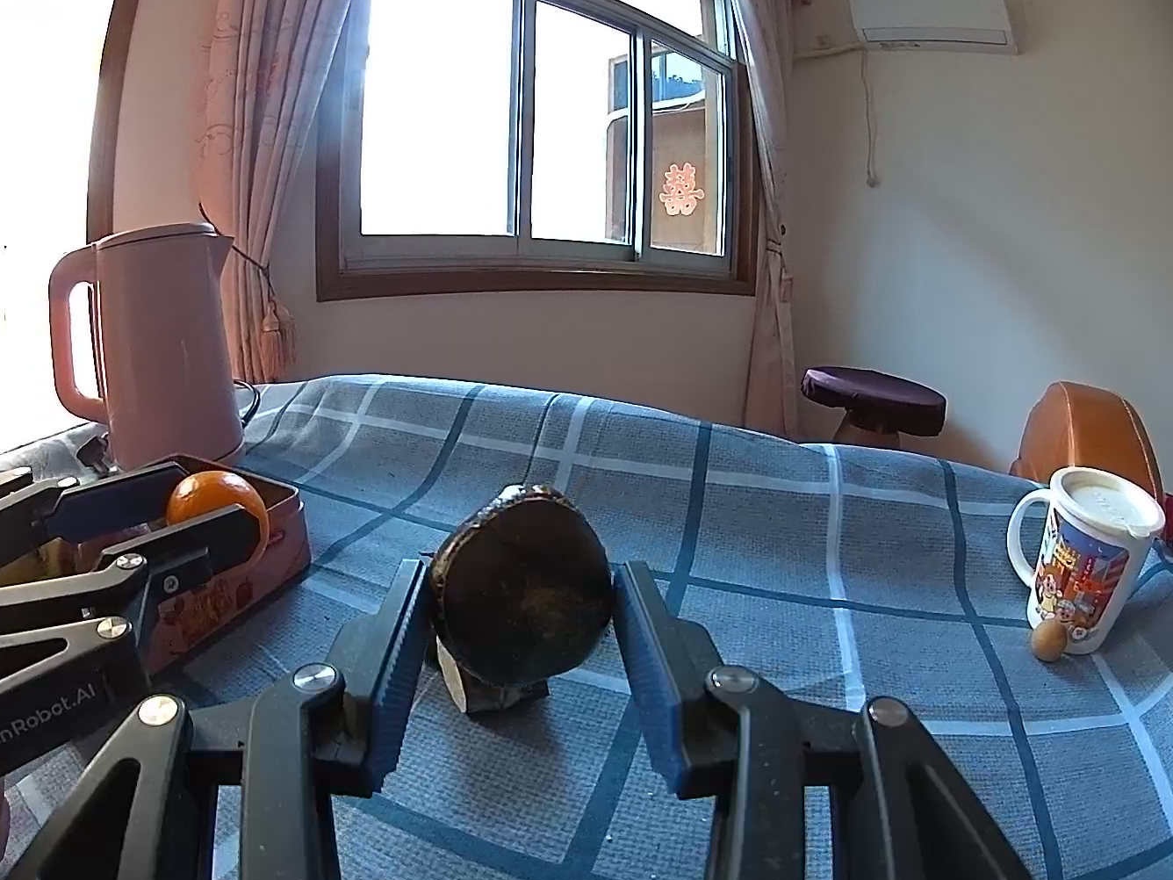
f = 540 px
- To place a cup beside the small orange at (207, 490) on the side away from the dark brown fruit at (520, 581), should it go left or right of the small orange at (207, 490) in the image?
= left
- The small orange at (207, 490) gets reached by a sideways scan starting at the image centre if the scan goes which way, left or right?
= left
